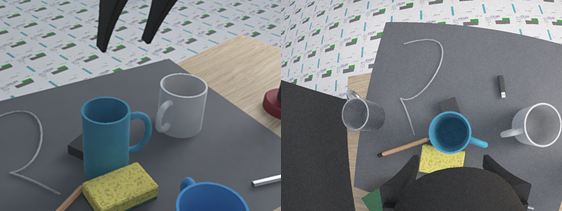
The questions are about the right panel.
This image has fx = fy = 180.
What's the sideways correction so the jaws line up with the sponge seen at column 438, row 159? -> 15 mm to the left
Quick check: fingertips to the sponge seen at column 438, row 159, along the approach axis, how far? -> about 171 mm
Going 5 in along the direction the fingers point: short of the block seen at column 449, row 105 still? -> yes
